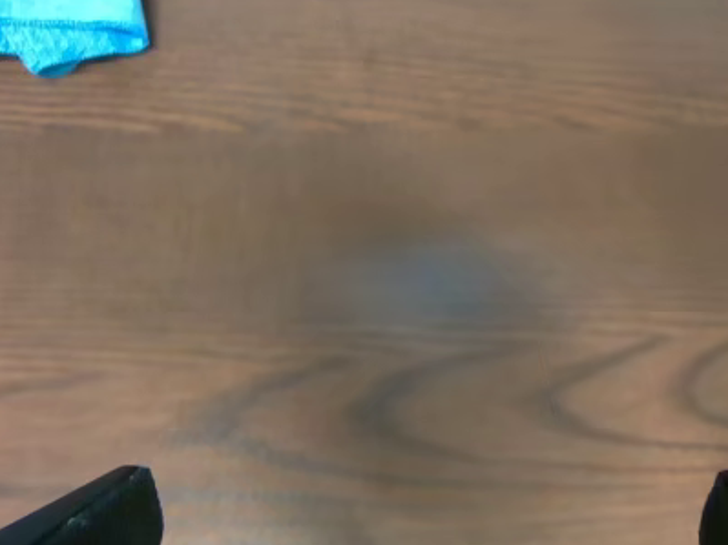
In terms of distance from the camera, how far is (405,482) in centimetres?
34.3

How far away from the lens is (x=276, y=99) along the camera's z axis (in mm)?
462

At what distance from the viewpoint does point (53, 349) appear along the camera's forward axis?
37.4 cm

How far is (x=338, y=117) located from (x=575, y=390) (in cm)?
26.3

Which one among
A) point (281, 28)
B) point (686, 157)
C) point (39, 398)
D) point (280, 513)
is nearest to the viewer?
point (280, 513)

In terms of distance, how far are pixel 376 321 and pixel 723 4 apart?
46.1 cm

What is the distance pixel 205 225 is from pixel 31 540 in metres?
0.355

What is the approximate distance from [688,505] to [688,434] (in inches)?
1.74

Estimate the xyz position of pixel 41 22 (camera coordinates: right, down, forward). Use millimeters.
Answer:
(-223, -174, 440)

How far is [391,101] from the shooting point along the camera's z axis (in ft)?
1.526

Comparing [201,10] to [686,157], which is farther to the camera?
[201,10]

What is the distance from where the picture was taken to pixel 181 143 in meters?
0.442

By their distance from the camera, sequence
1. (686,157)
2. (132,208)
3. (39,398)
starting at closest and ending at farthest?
(39,398) < (132,208) < (686,157)

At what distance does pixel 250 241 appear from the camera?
1.342 feet

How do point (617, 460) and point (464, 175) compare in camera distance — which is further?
point (464, 175)

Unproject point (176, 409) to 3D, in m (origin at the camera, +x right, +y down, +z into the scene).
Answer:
(-0.110, 0.081, 0.359)

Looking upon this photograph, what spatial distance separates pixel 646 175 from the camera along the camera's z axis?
1.452 feet

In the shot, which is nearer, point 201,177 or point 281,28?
point 201,177

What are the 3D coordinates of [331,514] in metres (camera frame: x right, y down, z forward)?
(-0.018, 0.138, 0.335)

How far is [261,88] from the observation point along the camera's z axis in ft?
1.532

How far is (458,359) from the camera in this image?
37.6 cm

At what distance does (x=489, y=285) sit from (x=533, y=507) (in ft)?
0.476

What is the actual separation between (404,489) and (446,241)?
168 millimetres
